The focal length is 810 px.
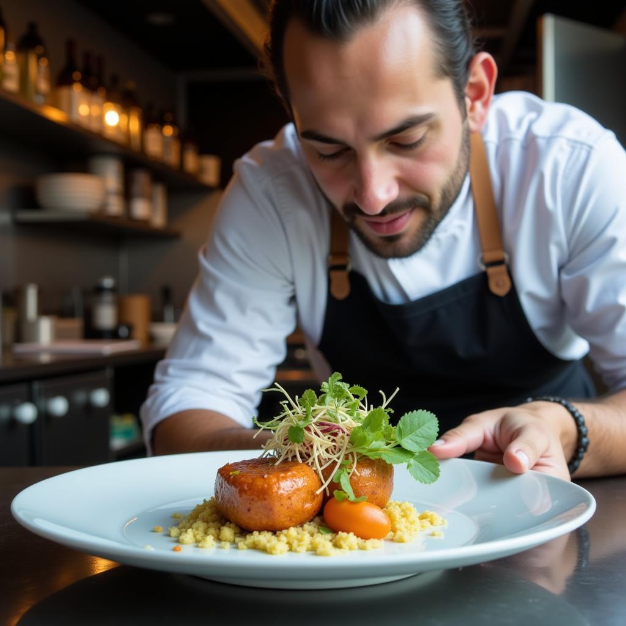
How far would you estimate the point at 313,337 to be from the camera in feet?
5.56

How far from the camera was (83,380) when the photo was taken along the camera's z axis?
2.56 m

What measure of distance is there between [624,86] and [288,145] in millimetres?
2354

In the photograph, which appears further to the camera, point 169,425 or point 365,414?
point 169,425

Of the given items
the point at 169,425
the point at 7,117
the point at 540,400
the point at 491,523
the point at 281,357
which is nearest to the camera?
the point at 491,523

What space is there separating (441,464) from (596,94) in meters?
2.90

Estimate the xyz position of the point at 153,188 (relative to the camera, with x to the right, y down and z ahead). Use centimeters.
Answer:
(-82, -64, 416)

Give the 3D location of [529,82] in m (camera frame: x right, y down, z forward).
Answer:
(1.14, -1.21, 4.29)

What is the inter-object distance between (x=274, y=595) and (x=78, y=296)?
322cm

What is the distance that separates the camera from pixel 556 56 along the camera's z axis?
10.5 feet

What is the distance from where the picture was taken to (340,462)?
2.54 ft

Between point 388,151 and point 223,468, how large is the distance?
0.63 m

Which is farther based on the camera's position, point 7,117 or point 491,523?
point 7,117

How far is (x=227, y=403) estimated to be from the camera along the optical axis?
1499 mm

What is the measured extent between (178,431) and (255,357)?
291 millimetres

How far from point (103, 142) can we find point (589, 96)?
2.01 meters

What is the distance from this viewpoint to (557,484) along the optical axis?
0.80 meters

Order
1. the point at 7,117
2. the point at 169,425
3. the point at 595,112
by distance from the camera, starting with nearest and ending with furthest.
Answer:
the point at 169,425 < the point at 7,117 < the point at 595,112

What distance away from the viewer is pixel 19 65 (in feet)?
9.29

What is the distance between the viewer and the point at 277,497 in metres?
0.72

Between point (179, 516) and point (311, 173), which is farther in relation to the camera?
point (311, 173)

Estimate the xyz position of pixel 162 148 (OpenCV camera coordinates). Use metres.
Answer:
(-0.73, -0.79, 3.93)

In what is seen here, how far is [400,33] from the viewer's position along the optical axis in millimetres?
1212
